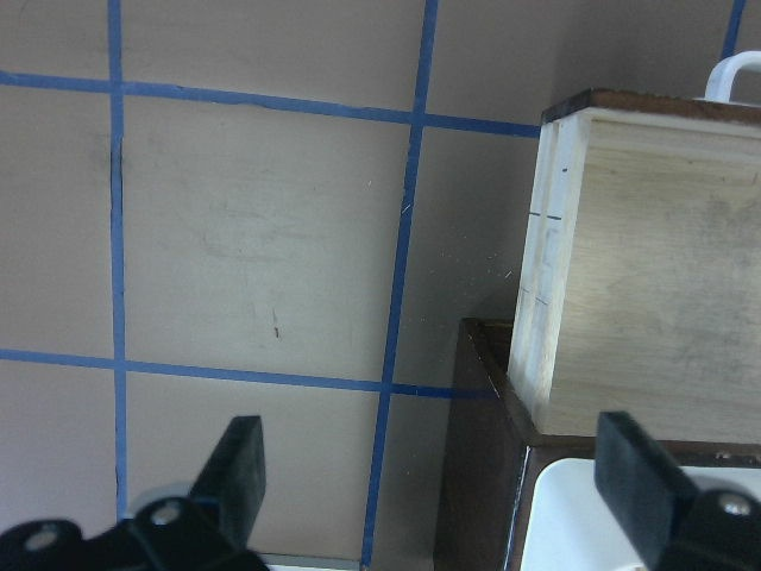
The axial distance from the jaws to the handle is one hundred seventy-eight millimetres.
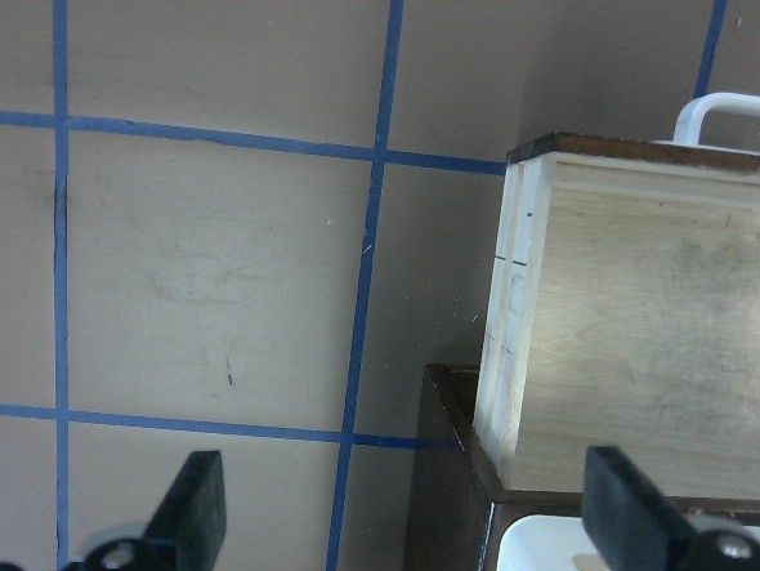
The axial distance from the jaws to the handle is one hundred ninety millimetres.
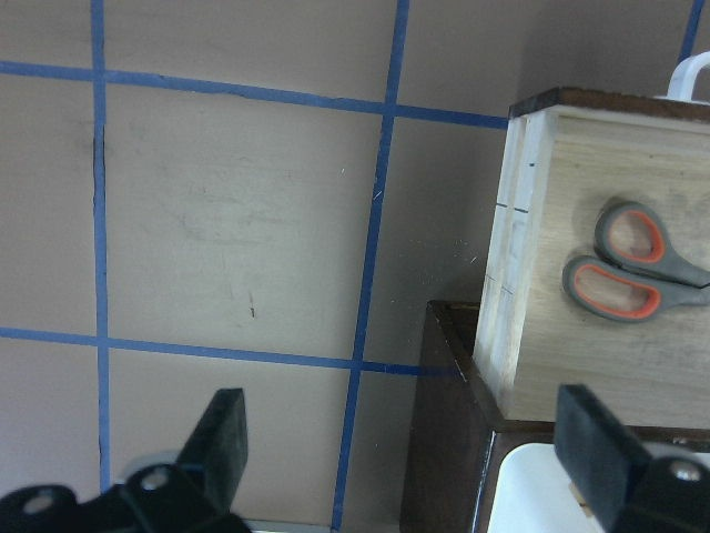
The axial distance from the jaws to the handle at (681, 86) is one hundred sixty-six millimetres.
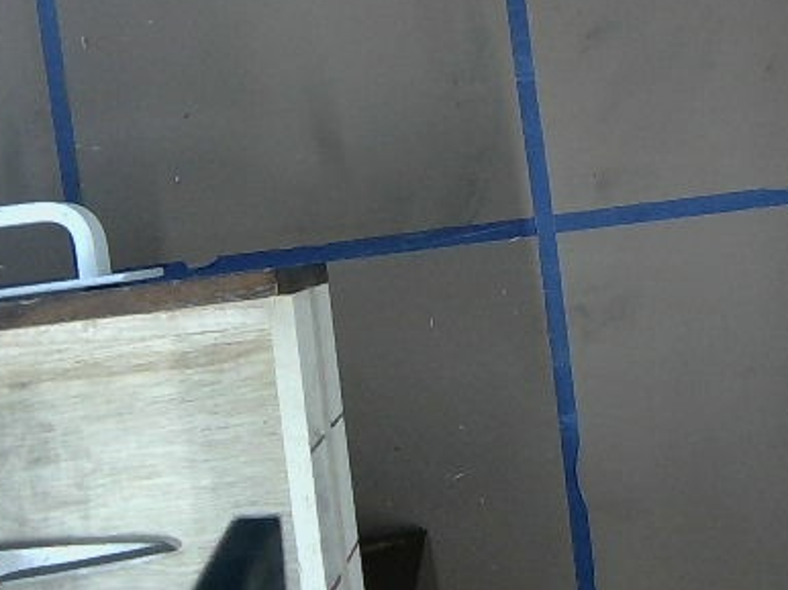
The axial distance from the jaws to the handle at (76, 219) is one hundred ninety-three millimetres.
